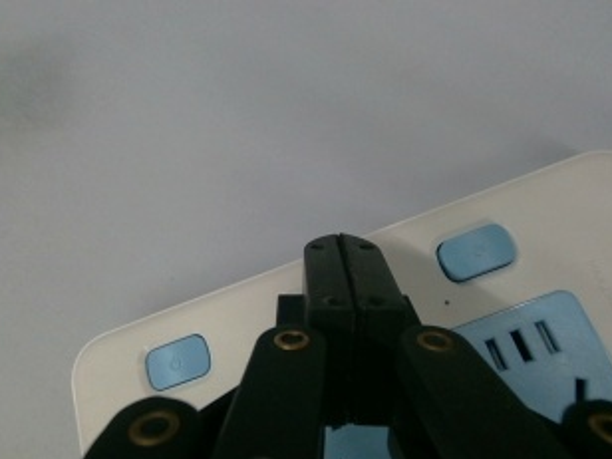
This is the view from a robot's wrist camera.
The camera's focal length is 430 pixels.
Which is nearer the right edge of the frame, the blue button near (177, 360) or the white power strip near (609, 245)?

the white power strip

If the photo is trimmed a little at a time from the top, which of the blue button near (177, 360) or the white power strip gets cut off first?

the white power strip

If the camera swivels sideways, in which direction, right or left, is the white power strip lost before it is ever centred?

left

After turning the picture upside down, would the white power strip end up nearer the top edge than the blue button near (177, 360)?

no

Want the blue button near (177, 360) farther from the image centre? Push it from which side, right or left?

right

